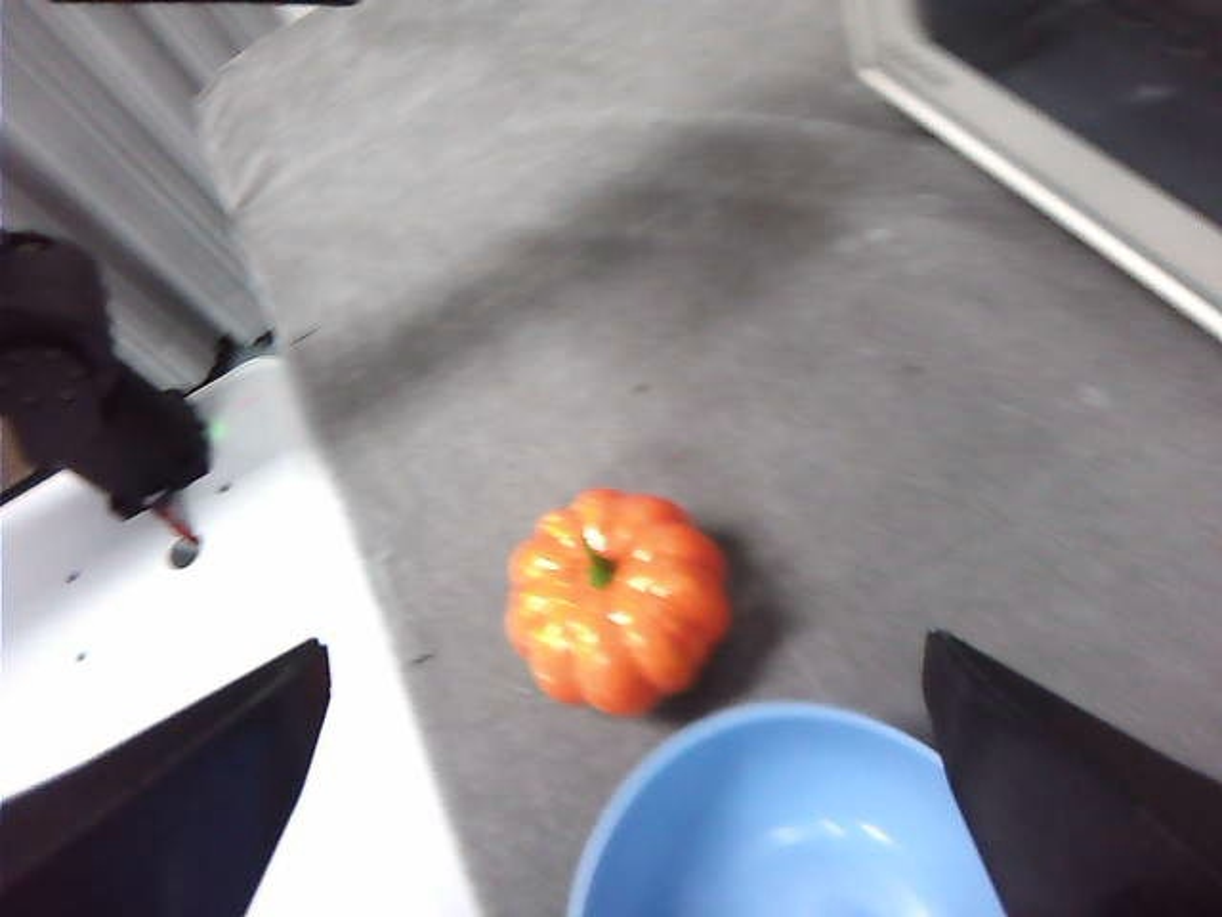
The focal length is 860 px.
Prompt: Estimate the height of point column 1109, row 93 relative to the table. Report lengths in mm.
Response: around 19 mm

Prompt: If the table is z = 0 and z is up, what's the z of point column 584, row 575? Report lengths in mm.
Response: around 49 mm

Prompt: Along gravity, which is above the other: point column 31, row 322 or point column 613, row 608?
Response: point column 31, row 322

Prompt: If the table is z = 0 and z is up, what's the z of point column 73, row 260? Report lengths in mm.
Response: around 116 mm

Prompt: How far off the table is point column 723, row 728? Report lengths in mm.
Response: around 52 mm

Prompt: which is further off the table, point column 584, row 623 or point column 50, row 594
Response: point column 584, row 623

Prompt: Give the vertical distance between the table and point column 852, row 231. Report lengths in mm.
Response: around 0 mm

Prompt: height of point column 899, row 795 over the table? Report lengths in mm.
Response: around 21 mm

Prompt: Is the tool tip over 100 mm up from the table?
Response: yes

